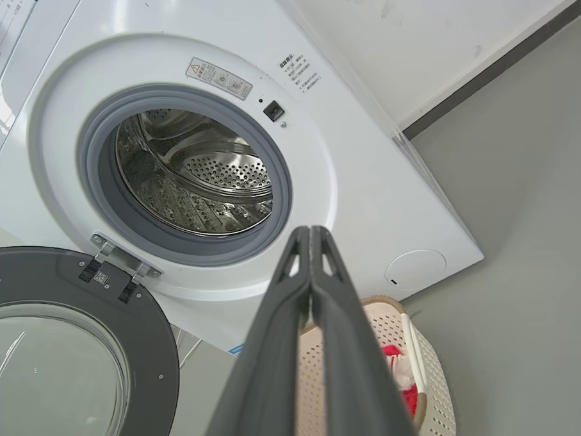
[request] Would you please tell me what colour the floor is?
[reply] Grey.
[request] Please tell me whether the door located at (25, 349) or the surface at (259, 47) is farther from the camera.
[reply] the door located at (25, 349)
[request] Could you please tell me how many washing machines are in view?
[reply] There is one washing machine in view.
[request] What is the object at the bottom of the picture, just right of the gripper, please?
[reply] It is a laundry basket with small holes in its sides.
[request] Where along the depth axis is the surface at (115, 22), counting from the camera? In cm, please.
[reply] 37.4 centimetres
